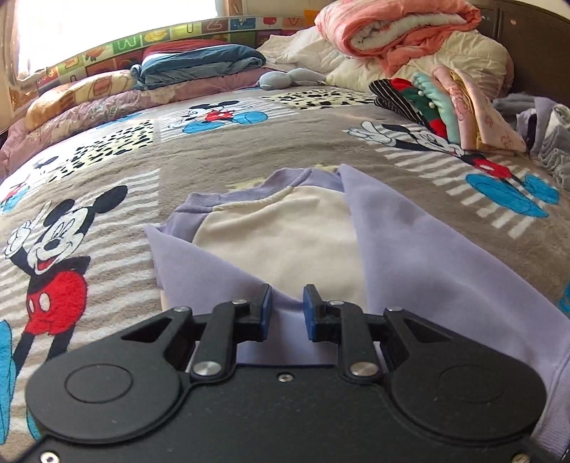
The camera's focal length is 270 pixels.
the small grey soft toy located at (285, 76) distance from viewpoint (centimeters)	87
the spot at pixel (263, 142) compared to the cream sweatshirt located at (285, 234), nearer	cream sweatshirt located at (285, 234)
the Mickey Mouse blanket located at (221, 156) distance to camera (centimeters)	36
farther object (the spot at pixel (86, 230) | the spot at pixel (150, 66))	spot at pixel (150, 66)
closer to viewer the spot at pixel (346, 354) vs the spot at pixel (334, 168)	spot at pixel (346, 354)
